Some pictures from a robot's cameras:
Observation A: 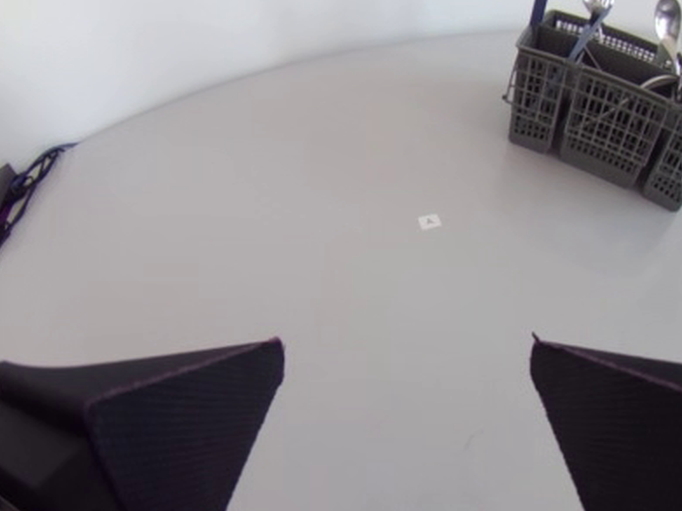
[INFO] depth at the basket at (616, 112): 283 mm
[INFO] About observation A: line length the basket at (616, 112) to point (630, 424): 343 mm
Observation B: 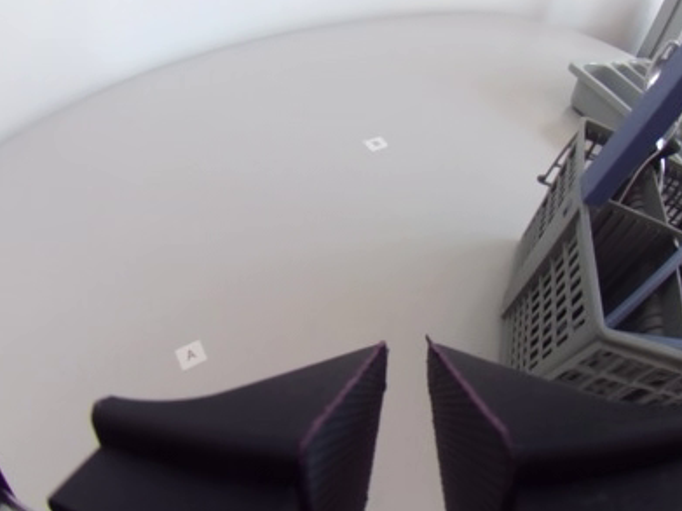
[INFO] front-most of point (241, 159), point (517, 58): point (241, 159)
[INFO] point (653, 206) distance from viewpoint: 176 mm
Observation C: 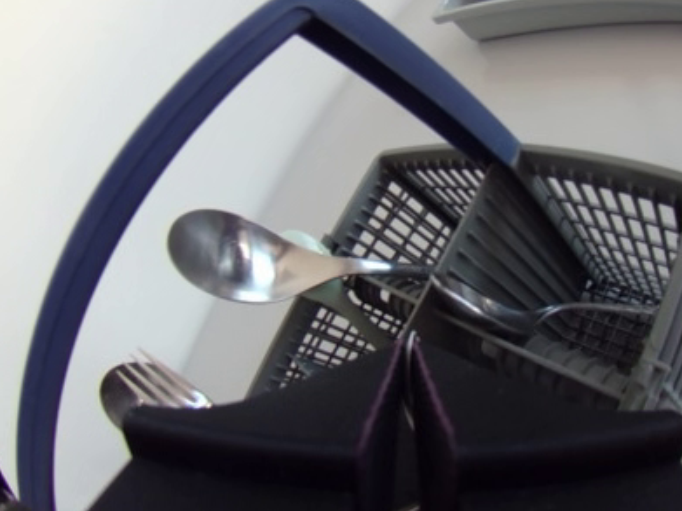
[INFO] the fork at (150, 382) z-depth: 168 mm
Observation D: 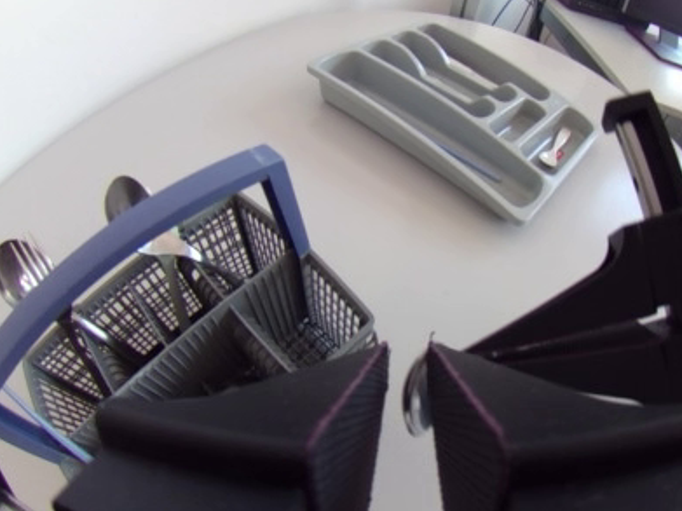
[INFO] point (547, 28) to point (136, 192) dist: 1517 mm
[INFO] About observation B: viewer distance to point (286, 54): 441 mm
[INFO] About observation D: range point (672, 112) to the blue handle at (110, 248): 1041 mm
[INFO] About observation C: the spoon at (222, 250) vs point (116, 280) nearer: the spoon at (222, 250)
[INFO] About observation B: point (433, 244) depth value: 282 mm
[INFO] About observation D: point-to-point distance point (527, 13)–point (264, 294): 1452 mm
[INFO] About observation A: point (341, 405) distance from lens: 267 mm
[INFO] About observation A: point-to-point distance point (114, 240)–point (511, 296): 426 mm
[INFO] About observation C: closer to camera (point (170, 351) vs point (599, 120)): point (599, 120)
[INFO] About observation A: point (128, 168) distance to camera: 495 mm
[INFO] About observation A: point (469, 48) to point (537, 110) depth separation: 191 mm
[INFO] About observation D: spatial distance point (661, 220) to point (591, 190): 438 mm
